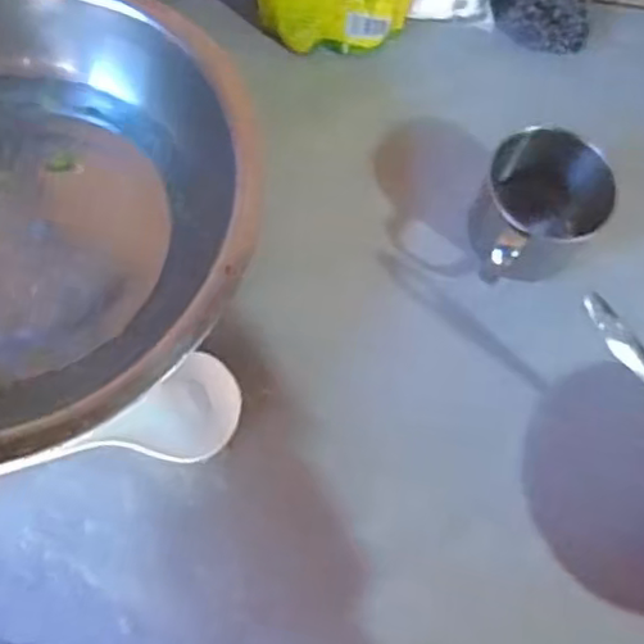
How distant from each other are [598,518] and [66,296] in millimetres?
394

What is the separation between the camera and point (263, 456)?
547mm

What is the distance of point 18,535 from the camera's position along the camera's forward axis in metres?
0.528

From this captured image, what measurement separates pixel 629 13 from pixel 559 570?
1.620ft

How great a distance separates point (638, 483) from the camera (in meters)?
0.538

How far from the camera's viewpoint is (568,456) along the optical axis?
0.552 m

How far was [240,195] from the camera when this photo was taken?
1.643 ft

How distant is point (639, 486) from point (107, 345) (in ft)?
1.218

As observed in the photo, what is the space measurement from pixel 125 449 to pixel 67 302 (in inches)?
4.37

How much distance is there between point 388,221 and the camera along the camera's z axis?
597 mm

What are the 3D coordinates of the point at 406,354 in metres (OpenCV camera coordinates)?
(0.060, 0.018, 0.574)

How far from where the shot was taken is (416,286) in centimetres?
58.5

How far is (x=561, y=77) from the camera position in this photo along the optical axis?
66.2cm

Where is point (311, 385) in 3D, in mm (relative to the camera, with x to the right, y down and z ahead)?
(-9, 40, 568)

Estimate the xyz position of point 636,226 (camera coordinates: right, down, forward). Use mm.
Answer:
(258, -83, 631)

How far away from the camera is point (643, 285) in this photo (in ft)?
2.010

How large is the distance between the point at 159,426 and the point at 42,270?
0.142 meters

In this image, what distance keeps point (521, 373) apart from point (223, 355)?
0.215 metres
